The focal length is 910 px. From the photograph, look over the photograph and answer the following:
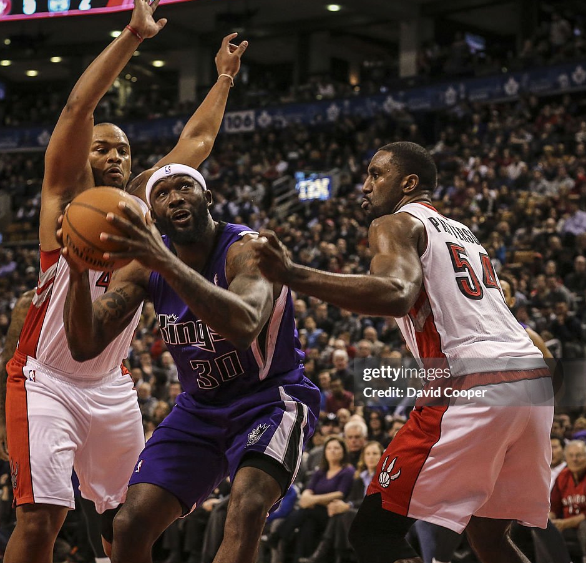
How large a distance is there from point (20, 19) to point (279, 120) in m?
8.07

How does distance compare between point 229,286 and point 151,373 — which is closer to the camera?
point 229,286

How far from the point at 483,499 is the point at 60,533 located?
25.4 ft

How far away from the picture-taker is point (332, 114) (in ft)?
78.1

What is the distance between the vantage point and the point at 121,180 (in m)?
4.72

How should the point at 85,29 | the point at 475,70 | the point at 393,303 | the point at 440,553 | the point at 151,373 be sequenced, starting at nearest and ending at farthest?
1. the point at 393,303
2. the point at 440,553
3. the point at 151,373
4. the point at 475,70
5. the point at 85,29

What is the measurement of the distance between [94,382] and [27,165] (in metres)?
24.7

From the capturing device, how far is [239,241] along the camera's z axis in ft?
13.0

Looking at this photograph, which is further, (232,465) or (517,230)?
(517,230)

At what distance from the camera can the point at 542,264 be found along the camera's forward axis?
13889mm

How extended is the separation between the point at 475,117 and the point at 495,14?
241 inches

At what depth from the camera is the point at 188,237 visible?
392cm

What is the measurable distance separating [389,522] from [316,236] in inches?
564

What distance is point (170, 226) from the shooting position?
391 cm

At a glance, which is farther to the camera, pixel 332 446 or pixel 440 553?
pixel 332 446

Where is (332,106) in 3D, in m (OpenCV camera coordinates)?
(1.05, -4.59, 23.80)

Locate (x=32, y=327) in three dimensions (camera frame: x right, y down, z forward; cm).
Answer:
(-129, 23, 449)

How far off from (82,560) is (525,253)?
27.3ft

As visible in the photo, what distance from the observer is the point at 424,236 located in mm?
3696

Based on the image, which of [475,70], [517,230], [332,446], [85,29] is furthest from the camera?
[85,29]

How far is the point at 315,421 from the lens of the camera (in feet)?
13.4

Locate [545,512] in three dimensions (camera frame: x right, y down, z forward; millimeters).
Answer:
(1040, 951, 3748)

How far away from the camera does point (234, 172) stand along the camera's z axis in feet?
77.5
